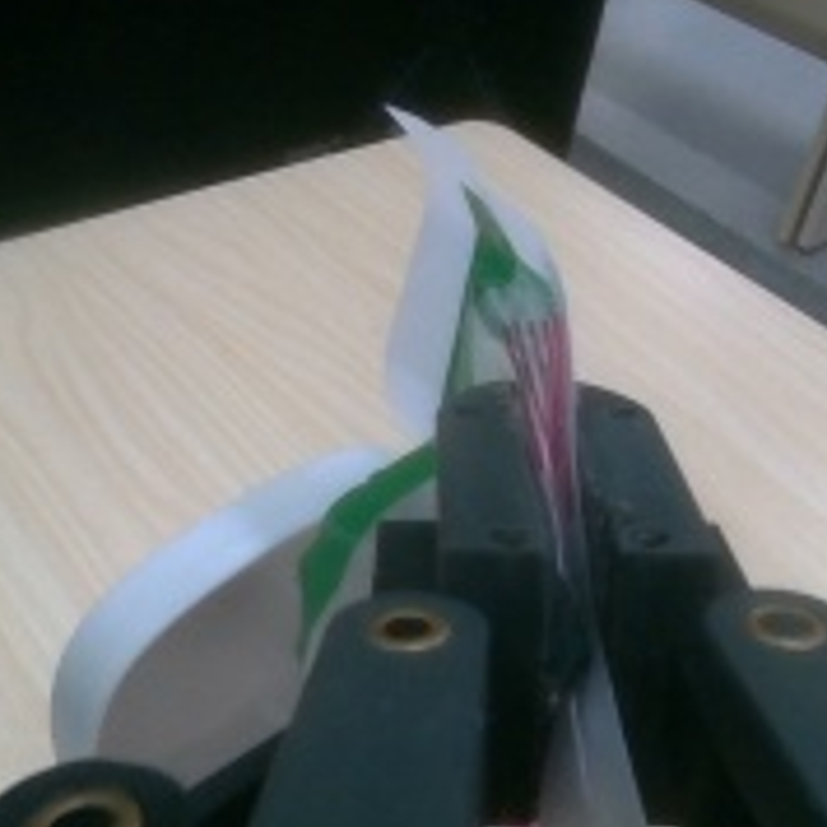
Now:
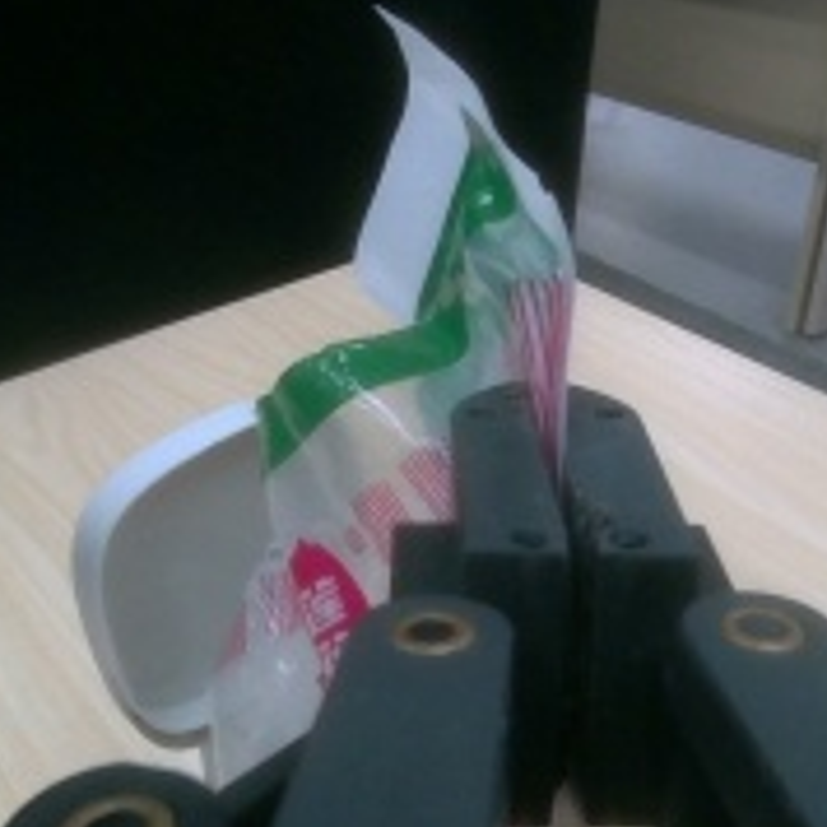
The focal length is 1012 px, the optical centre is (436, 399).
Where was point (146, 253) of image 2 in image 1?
[119, 96]
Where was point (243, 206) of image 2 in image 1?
[233, 53]
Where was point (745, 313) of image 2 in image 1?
[738, 217]
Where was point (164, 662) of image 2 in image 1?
hidden
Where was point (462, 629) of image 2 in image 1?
on the gripper
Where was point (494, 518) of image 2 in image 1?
on the gripper
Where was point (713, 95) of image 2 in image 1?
out of view
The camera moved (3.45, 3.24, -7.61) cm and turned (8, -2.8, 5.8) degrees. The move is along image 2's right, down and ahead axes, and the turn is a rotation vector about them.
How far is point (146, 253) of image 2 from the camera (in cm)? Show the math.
Match in image 1: (119, 96)
Lens distortion: small
With the camera's turn undone = (119, 96) rotated by (-8, 2.8, -5.8) degrees = (160, 277)
Parallax in y = 277 - 253 = 24 px
Pixels from centre = 277 - 399 = -122 px
Depth = (focal length × move down - pixels from centre × move ahead) / parallax = (1012 × 3.24 - (-122) × (-7.61)) / 24 = (3278.88 - 928.42) / 24 = 2350.46 / 24 = 97.9 cm
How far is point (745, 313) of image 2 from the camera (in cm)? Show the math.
Match in image 1: (738, 217)
Lens distortion: small
With the camera's turn undone = (738, 217) rotated by (-8, 2.8, -5.8) degrees = (774, 326)
Parallax in x = 774 - 745 = 29 px
Pixels from centre = 774 - 436 = 338 px
Depth = (focal length × move right - pixels from centre × move ahead) / parallax = (1012 × 3.45 - 338 × (-7.61)) / 29 = (3491.4 - (-2572.18)) / 29 = 6063.58 / 29 = 209.1 cm
